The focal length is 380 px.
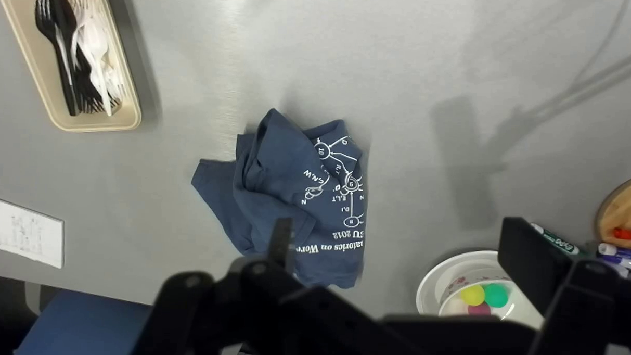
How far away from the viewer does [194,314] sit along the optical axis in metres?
0.096

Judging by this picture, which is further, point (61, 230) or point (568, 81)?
point (61, 230)

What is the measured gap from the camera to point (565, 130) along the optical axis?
1.837 ft

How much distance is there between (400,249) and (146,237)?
49.0 cm

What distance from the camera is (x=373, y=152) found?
61.0 cm

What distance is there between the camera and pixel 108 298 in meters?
0.863

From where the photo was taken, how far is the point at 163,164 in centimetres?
67.1

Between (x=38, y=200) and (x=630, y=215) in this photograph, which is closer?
(x=630, y=215)

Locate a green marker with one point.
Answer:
[558, 241]

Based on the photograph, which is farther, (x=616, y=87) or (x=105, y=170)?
(x=105, y=170)

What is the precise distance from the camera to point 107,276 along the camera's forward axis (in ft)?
2.688

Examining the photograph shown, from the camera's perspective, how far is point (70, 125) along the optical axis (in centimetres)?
61.2

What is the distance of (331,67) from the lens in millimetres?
558

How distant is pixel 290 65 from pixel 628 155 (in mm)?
524

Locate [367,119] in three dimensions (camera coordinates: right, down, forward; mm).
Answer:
(80, -88, 587)

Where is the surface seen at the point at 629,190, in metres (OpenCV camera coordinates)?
(0.482, 0.020, 0.579)

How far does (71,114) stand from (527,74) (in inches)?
27.27

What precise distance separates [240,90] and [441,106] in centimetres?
30.4
